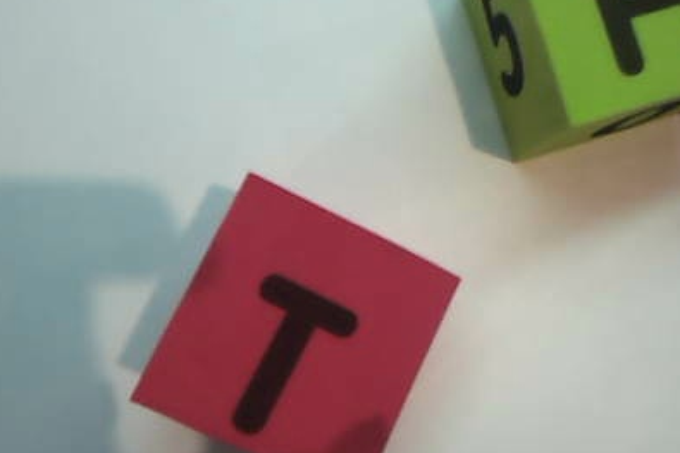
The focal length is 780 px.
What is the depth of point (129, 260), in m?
0.203
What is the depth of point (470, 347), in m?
0.213
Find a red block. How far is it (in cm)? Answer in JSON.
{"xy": [291, 348], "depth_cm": 15.8}
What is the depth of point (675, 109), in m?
0.208
